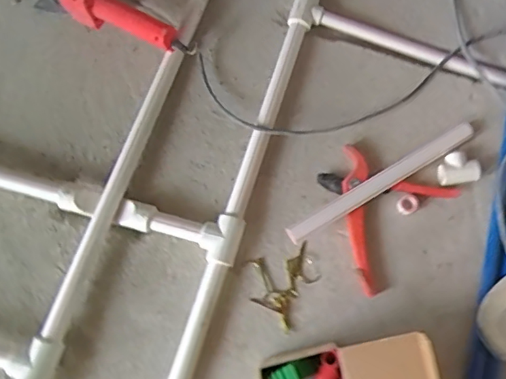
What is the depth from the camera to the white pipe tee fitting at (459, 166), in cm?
75.6
